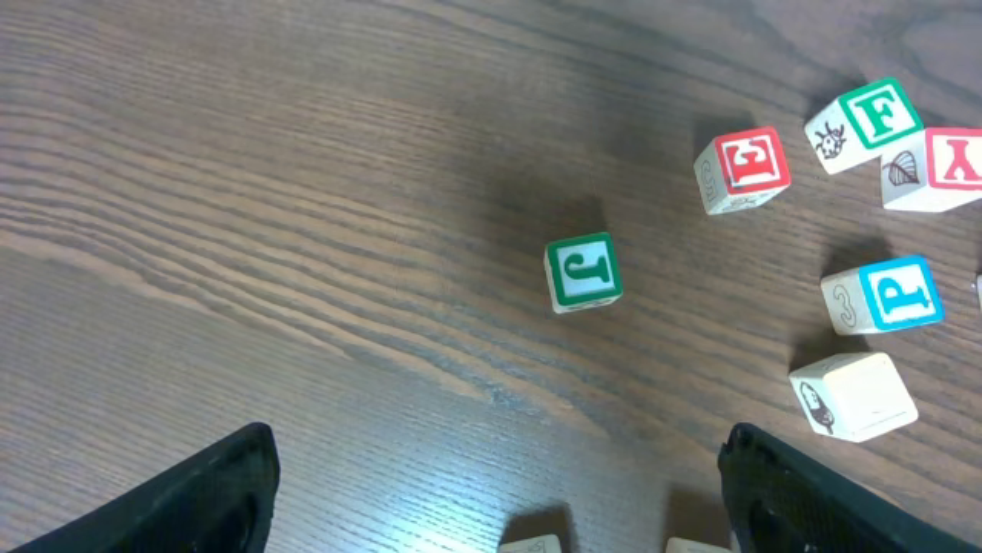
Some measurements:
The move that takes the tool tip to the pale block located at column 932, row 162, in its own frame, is 201mm right, 20mm up and 156mm forward.
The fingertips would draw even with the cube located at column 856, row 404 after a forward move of 95mm.
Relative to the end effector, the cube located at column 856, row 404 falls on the right.
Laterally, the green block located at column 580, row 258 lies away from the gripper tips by 40mm right.
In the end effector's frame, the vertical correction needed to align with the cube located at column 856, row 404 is 69mm down.
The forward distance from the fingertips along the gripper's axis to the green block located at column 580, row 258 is 138mm.
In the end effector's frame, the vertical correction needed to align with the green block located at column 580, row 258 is 21mm down.
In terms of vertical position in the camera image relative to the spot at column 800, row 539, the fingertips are further up.
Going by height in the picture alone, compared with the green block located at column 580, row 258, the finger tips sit lower.
